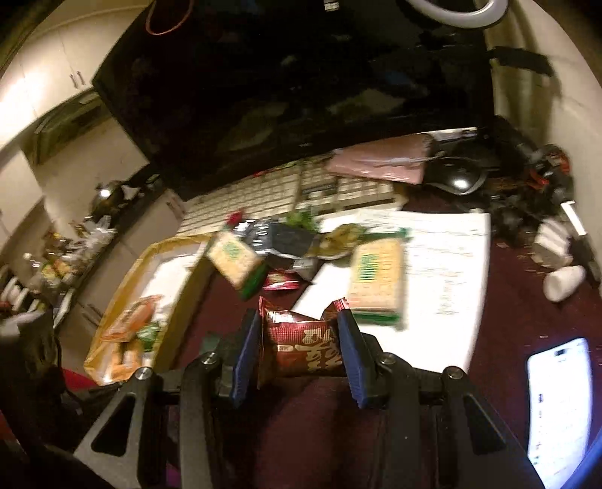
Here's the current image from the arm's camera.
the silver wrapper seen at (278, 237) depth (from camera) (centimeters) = 26.3
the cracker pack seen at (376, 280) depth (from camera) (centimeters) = 19.0
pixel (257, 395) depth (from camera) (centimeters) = 17.6
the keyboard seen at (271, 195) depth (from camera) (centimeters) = 37.2
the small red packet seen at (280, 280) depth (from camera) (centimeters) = 25.3
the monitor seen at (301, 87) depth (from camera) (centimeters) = 29.3
